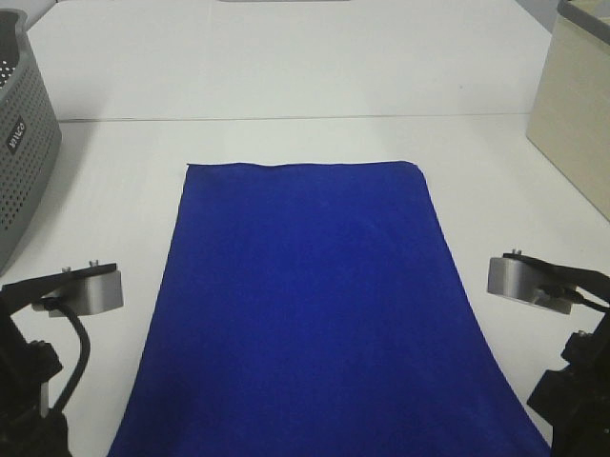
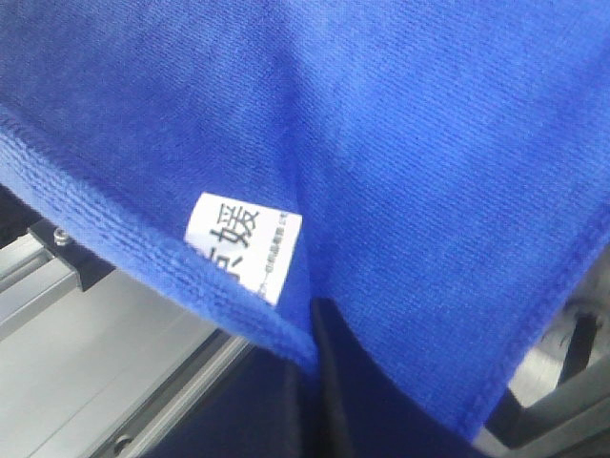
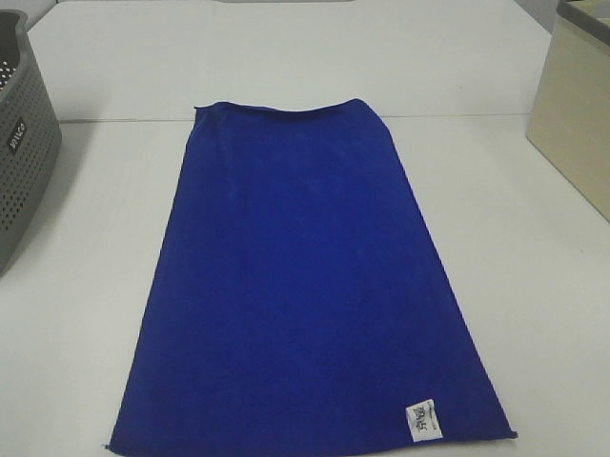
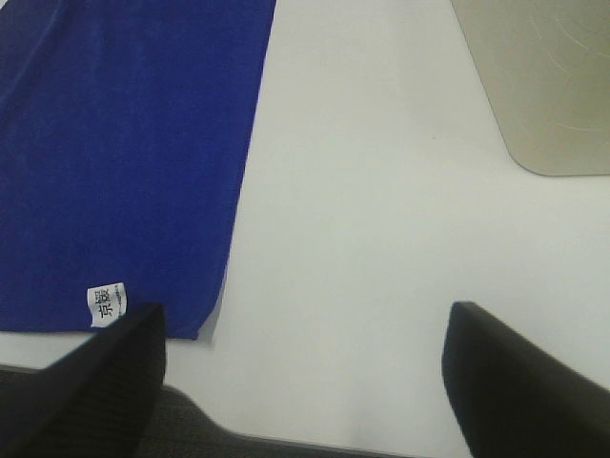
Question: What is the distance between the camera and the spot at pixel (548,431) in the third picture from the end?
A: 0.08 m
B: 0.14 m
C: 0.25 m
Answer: C

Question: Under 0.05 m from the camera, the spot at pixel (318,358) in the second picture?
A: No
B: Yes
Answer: A

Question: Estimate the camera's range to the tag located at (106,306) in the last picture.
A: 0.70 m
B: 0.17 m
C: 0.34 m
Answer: C

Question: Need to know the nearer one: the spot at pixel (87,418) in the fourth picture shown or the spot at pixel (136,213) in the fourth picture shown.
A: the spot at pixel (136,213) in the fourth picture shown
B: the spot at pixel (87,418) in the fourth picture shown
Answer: B

